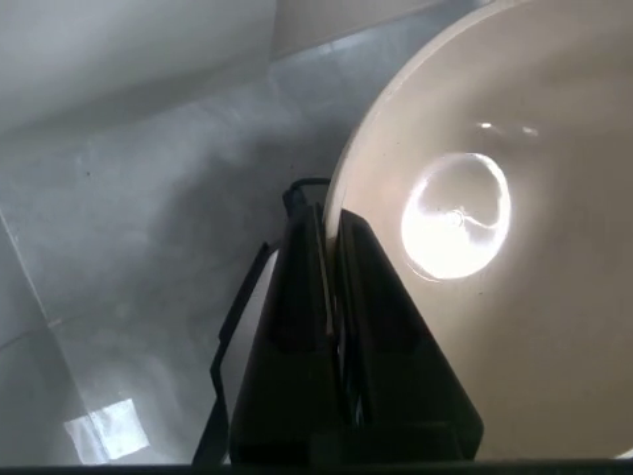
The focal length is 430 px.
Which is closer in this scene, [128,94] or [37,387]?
[128,94]

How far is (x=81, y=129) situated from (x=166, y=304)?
11.41 inches

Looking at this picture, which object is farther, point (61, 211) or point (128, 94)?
point (61, 211)

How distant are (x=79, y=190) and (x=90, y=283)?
13.7 centimetres

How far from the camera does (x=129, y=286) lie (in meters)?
0.635

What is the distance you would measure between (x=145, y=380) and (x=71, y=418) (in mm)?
114

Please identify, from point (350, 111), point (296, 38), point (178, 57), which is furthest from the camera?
point (350, 111)

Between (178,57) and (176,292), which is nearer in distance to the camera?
(178,57)

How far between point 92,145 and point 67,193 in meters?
0.078

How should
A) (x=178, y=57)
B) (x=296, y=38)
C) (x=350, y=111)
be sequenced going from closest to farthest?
(x=178, y=57)
(x=296, y=38)
(x=350, y=111)

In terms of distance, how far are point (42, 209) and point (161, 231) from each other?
16.9 centimetres

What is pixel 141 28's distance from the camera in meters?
0.295

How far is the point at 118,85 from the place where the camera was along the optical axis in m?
0.380

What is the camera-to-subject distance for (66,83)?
13.11 inches

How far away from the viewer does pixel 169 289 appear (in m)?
0.647

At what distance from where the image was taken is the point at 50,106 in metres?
0.361

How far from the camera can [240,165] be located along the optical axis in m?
0.648

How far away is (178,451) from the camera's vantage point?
2.259 ft

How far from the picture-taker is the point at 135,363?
651 mm

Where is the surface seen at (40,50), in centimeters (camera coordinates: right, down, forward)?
(-17.8, -12.0, 26.8)

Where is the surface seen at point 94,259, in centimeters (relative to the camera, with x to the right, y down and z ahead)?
(-33.0, 3.2, 62.1)

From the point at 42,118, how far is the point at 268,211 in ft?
1.111

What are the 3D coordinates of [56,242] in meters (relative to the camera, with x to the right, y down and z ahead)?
(-0.380, 0.007, 0.608)
